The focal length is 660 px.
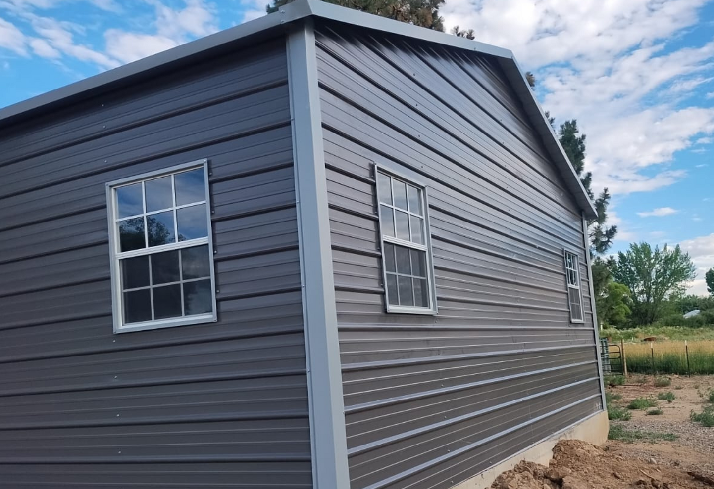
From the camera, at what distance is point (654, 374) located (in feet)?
86.1

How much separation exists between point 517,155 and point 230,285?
598 cm

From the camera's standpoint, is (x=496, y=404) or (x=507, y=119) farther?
(x=507, y=119)

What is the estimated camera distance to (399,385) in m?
5.41

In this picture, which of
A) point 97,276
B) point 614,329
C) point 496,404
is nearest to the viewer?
point 97,276

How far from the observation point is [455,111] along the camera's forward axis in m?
7.69

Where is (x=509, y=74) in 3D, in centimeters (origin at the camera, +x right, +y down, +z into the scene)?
(217, -242, 944)

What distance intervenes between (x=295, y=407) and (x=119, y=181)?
99.3 inches

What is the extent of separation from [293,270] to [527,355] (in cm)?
496

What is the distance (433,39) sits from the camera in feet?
22.5

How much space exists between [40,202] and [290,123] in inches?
109

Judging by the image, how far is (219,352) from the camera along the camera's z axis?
4945mm

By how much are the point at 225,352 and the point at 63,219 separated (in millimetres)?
2199

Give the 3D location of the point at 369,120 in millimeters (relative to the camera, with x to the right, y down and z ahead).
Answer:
(106, -1059, 5705)

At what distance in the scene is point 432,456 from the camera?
5.77m

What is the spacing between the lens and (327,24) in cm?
519

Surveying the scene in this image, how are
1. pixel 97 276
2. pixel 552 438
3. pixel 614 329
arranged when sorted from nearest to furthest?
pixel 97 276
pixel 552 438
pixel 614 329

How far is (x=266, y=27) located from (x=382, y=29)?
1.32 m

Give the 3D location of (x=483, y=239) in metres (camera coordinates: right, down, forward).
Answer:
(1.52, -0.06, 7.88)

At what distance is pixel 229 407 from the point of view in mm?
4823

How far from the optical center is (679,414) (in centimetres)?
1551

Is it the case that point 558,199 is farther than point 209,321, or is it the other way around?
point 558,199

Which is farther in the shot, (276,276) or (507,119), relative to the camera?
(507,119)
